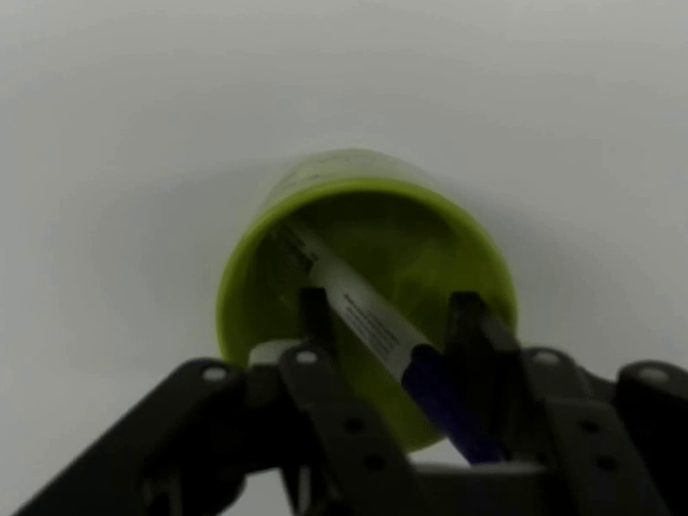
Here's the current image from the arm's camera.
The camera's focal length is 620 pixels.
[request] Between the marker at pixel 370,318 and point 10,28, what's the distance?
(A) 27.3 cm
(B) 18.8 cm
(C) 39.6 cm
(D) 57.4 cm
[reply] B
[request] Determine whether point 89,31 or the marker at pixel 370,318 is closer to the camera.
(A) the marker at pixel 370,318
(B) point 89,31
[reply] A
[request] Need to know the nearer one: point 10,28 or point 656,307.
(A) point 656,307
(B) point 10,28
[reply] B
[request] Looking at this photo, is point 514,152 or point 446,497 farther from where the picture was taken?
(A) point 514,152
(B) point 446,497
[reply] A
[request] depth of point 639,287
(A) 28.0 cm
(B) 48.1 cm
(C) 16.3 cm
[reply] A
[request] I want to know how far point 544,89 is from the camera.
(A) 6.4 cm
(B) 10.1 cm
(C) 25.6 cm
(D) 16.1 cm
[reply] C
